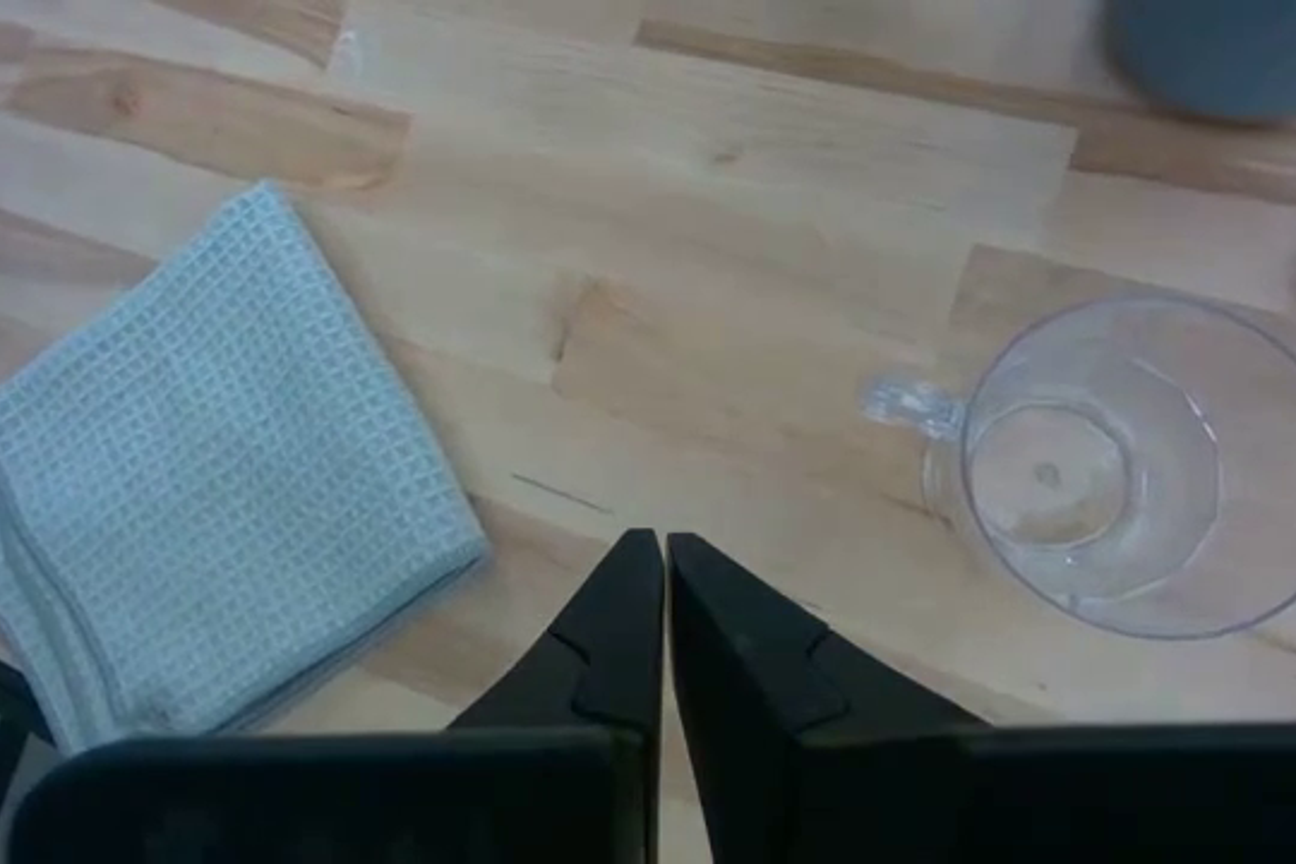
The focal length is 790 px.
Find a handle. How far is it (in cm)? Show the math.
Location: (906, 399)
Endpoints: (866, 390), (960, 420)
Size in pixels = sqrt((960 - 866)^2 + (420 - 390)^2) = 99 px
Actual size: about 3.0 cm
Distance = focal length * actual size / size in pixels = 790 * 3.0 / 99 = 23.9 cm
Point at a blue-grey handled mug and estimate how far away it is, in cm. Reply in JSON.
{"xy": [1251, 61], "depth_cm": 23.5}
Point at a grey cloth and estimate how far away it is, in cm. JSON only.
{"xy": [207, 514], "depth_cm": 30.0}
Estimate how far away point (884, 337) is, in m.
0.255
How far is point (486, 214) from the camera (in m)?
0.298
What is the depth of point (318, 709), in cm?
29.4
